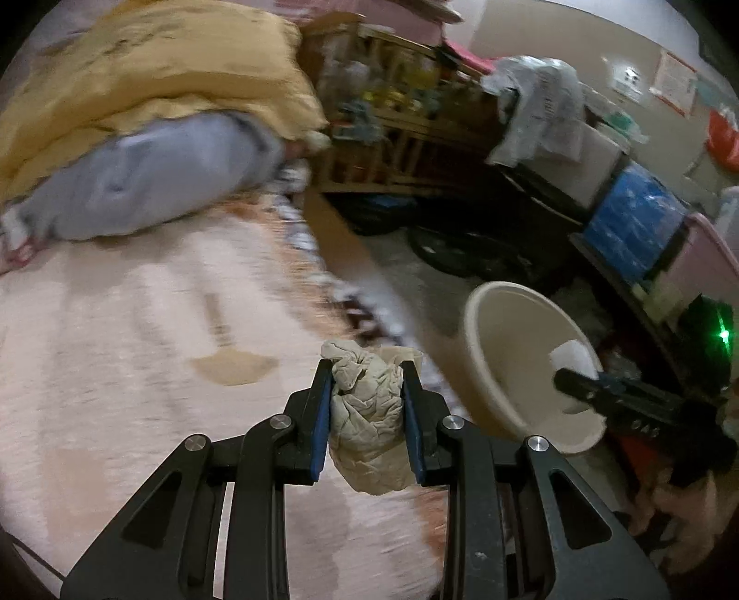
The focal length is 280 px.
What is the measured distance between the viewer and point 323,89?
753 mm

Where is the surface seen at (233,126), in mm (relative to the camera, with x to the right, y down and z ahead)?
(-166, -221, 282)

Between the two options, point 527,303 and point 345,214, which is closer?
point 527,303

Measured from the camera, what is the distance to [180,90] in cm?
21.9

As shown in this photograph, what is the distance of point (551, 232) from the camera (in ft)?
3.515

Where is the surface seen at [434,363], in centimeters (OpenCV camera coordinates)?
(6.6, 5.9, 26.0)

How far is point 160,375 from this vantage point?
18.5 cm

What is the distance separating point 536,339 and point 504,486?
0.440m

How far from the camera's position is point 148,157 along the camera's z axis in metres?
0.212

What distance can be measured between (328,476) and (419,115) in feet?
3.596

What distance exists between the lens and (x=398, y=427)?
0.096 metres

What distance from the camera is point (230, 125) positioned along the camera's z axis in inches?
10.94

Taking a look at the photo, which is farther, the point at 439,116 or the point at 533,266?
the point at 533,266

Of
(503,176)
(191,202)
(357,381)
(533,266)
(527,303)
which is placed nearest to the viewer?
(357,381)

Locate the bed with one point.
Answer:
(115, 333)

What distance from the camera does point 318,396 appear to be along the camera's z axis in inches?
3.56

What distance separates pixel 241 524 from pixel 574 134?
122.9cm

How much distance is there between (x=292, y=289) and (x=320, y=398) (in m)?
0.191
